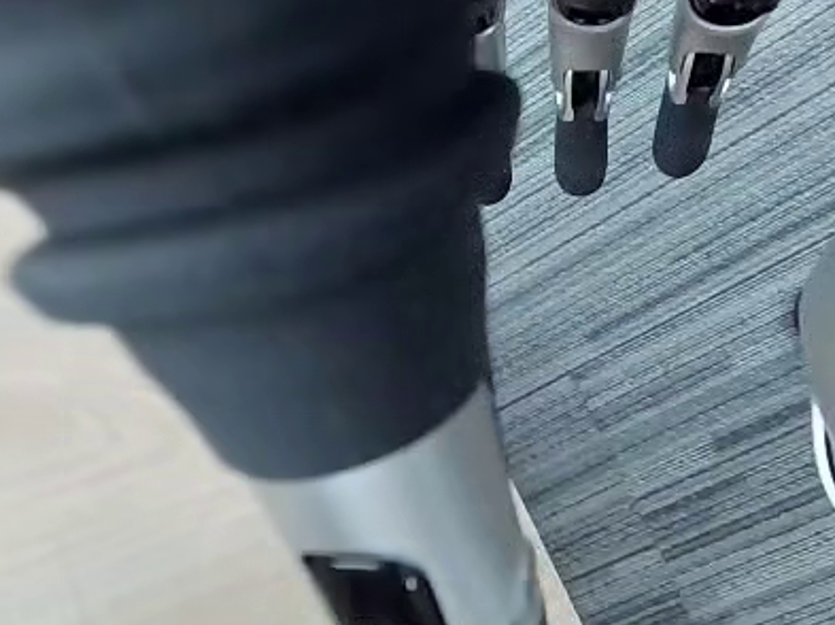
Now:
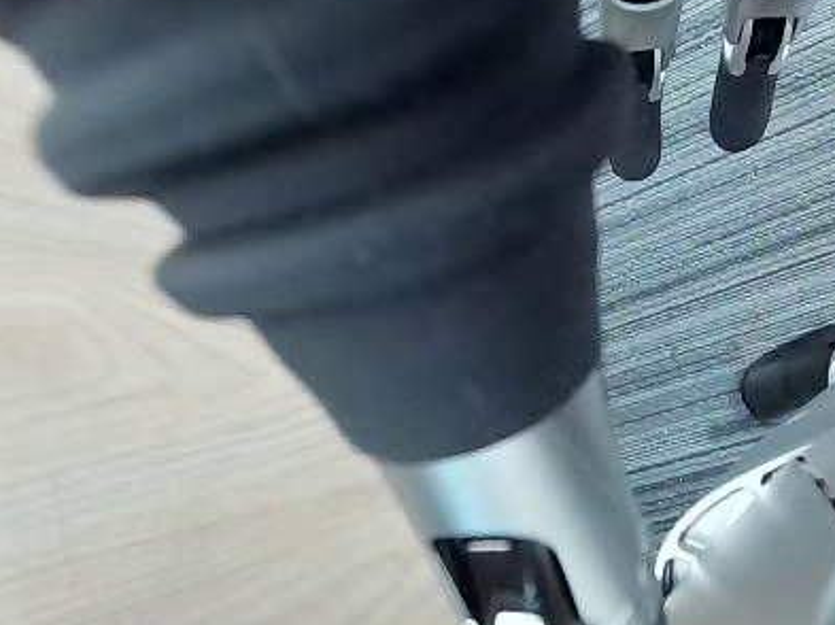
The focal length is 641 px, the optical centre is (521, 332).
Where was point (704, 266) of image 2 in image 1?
[682, 281]
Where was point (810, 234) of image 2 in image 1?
[780, 235]
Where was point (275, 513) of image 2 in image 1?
[283, 583]
